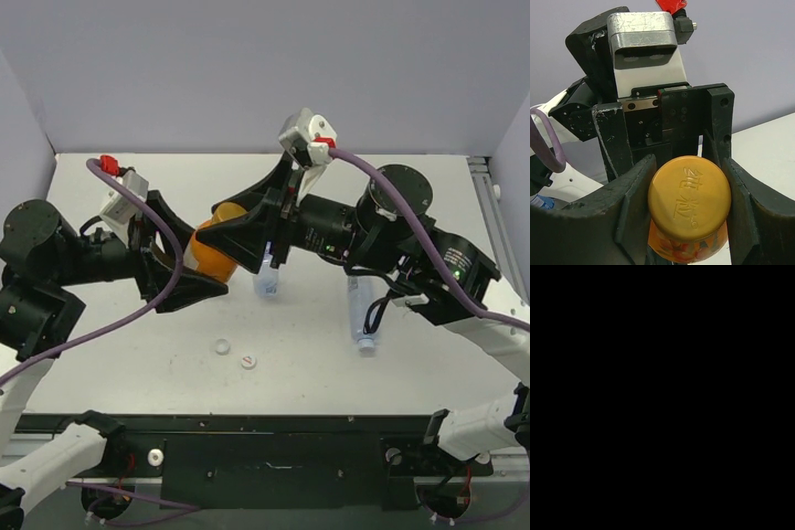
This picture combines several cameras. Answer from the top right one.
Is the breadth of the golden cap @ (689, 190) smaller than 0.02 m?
no
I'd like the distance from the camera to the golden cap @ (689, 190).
0.113 m
